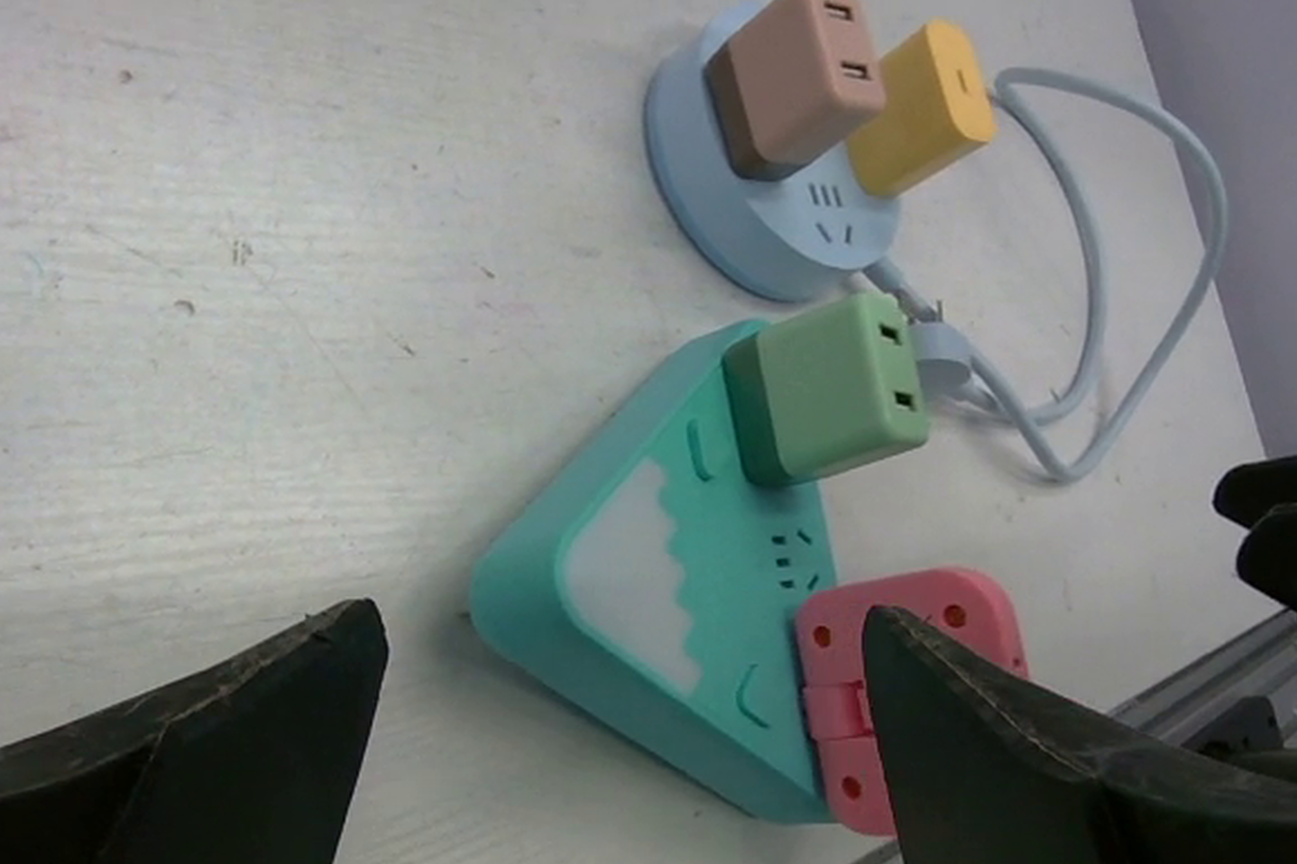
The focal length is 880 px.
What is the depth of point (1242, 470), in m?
0.225
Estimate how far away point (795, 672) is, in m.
0.240
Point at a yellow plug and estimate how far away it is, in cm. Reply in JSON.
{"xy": [934, 120], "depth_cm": 29.0}
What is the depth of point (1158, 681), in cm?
44.5
